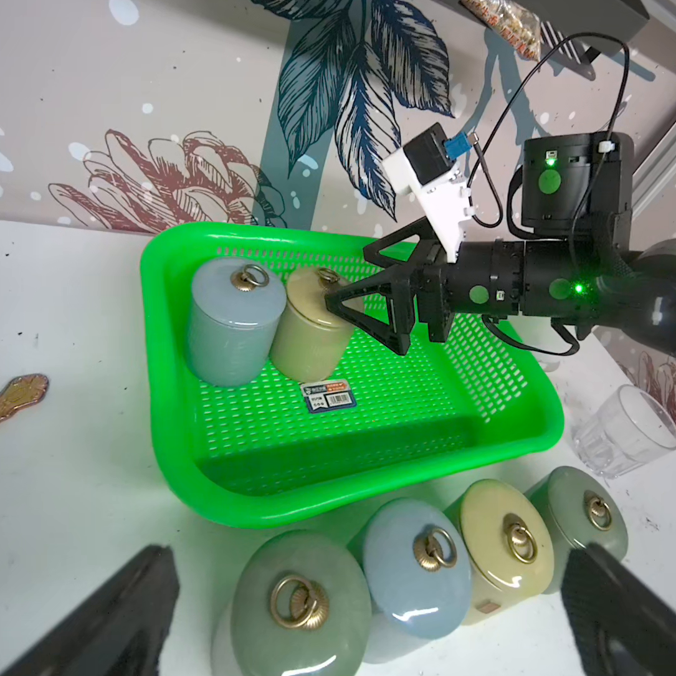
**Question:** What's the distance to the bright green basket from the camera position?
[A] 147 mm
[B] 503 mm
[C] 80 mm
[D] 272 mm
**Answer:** [B] 503 mm

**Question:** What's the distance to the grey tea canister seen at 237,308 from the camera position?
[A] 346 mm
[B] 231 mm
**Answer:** [A] 346 mm

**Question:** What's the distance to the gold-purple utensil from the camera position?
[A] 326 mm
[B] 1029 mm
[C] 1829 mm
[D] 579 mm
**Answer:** [A] 326 mm

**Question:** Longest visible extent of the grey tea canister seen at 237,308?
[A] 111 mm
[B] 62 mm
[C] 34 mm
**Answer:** [A] 111 mm

